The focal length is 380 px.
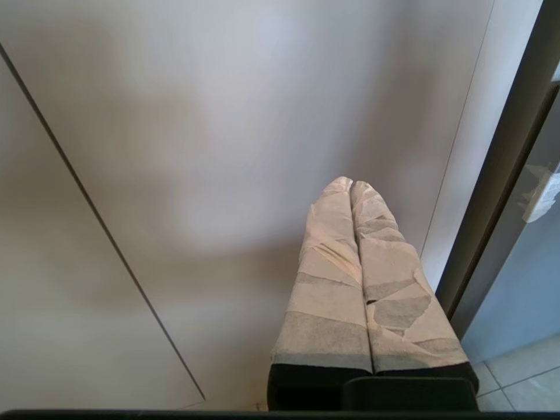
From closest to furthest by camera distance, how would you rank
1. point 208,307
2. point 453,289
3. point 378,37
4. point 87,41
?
1. point 87,41
2. point 378,37
3. point 208,307
4. point 453,289

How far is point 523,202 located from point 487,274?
7.16 inches

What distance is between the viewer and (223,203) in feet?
1.61

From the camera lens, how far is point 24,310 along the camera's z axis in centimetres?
53.4

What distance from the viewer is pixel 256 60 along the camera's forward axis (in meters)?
0.38

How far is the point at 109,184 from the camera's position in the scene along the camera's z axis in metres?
0.43

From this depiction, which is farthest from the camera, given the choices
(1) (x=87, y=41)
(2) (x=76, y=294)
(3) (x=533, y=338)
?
(3) (x=533, y=338)

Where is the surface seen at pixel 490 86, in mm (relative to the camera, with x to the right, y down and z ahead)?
(269, -159, 467)

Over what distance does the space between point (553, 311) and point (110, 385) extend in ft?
3.25

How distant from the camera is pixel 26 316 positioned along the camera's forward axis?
0.54 m

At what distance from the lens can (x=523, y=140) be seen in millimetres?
520

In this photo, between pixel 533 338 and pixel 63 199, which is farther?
pixel 533 338

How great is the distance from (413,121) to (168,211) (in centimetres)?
32.6

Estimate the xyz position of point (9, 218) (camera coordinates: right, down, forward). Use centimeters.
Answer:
(-28.4, 0.9, 43.0)

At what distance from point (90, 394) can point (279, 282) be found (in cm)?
42.9

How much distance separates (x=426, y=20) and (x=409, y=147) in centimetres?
16.6

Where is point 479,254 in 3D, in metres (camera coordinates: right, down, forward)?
(0.381, 0.085, 0.696)

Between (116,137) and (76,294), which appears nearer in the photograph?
(116,137)

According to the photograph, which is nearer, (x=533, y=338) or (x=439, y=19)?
(x=439, y=19)

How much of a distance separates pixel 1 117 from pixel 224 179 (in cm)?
21.2

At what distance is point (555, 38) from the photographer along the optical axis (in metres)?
0.44

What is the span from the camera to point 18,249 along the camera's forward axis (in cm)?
46.1

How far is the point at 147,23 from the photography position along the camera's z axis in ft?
1.10
